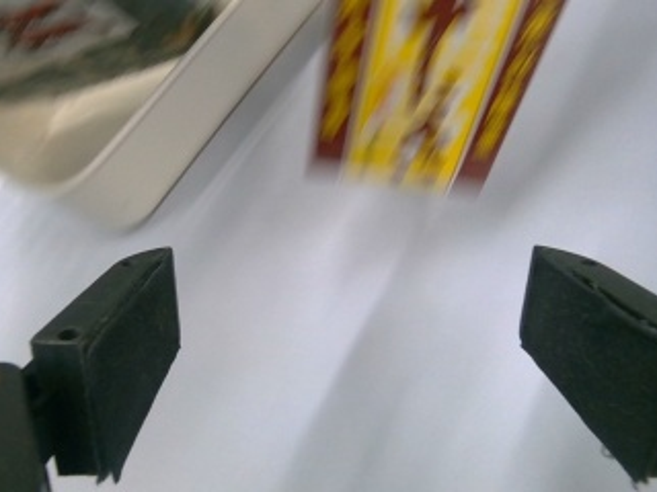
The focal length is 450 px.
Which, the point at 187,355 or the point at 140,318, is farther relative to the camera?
the point at 187,355

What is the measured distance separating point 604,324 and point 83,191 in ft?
0.603

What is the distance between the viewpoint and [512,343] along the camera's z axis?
6.10 inches

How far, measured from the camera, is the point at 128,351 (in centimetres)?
7.4

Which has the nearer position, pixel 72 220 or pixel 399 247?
pixel 399 247

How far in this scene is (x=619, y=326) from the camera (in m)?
0.074

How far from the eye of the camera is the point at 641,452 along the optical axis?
0.071 metres

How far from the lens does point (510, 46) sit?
12.4cm

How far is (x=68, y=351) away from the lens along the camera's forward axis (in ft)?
0.196

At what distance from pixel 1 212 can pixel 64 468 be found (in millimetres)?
255

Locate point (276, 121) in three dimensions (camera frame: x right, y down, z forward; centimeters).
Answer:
(-2.7, -6.4, 23.0)

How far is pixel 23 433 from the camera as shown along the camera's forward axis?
0.158 ft

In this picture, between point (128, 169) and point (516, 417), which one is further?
point (128, 169)

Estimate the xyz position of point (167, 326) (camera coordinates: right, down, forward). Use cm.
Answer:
(-3.4, 1.7, 9.1)

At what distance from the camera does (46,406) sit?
0.060 metres

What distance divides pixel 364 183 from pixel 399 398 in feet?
0.303

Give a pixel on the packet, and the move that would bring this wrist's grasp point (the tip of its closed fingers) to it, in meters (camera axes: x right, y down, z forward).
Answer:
(430, 83), offset (0.026, -0.055, 0.017)
